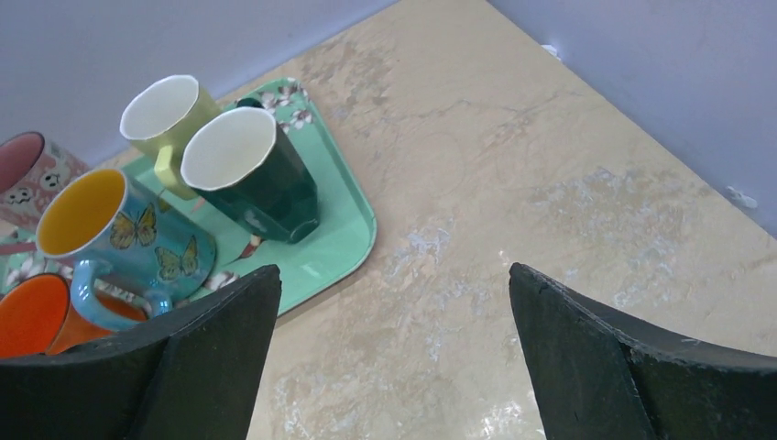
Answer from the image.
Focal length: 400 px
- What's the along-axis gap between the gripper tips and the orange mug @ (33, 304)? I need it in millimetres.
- Looks like 98 millimetres.
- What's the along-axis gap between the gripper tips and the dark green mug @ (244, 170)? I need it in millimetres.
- Looks like 148 millimetres.
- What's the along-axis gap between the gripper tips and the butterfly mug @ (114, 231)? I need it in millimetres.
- Looks like 120 millimetres.
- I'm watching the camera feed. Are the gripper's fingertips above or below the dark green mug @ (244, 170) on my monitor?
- In the photo, the gripper's fingertips are below the dark green mug @ (244, 170).
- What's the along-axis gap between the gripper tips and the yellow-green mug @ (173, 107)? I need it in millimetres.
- Looks like 245 millimetres.
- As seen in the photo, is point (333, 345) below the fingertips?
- Yes.
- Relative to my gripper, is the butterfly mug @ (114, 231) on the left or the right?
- It's left for the butterfly mug @ (114, 231).
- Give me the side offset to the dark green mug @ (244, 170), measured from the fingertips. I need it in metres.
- 0.110 metres to the left or so.
